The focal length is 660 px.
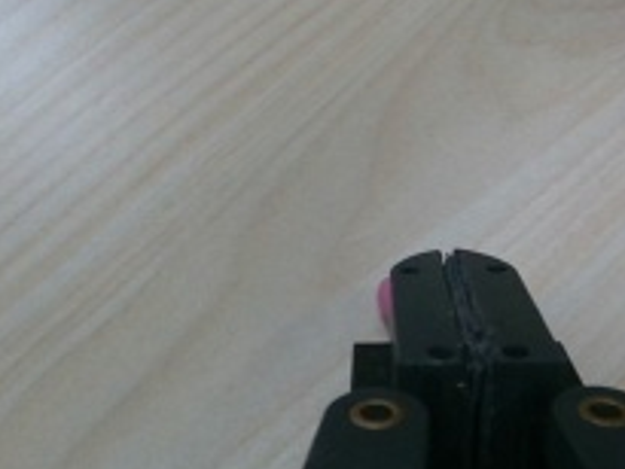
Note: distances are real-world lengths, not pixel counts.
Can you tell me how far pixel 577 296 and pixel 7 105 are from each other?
145 millimetres

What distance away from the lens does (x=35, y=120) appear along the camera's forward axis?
6.83 inches

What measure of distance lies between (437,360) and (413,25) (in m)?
0.109

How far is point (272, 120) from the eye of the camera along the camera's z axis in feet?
0.522

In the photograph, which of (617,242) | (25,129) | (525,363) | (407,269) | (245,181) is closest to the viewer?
(525,363)

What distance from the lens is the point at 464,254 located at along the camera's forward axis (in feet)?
0.348

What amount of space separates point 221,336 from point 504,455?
0.075 meters

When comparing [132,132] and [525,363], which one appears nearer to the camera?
[525,363]

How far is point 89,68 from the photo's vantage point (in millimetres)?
178

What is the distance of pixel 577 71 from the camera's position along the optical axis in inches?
5.81

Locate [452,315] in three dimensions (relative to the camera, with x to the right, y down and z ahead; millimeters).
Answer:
(19, 11, 89)

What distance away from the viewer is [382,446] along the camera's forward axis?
0.066m

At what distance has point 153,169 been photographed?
160mm

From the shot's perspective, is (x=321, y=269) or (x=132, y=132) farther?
(x=132, y=132)

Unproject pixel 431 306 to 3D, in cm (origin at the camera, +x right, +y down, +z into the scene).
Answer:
(1.7, 1.0, 9.0)

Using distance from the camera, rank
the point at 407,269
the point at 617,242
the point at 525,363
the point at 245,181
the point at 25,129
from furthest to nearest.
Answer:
the point at 25,129
the point at 245,181
the point at 617,242
the point at 407,269
the point at 525,363

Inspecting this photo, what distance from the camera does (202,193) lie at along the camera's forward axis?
6.05 inches

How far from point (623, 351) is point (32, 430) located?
0.116 m

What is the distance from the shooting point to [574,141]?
0.458ft

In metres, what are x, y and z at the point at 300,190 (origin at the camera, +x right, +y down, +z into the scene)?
(-0.002, -0.010, 0.149)

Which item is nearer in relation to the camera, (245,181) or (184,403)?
(184,403)

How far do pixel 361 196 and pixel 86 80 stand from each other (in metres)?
0.080

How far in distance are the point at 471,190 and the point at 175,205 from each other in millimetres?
66
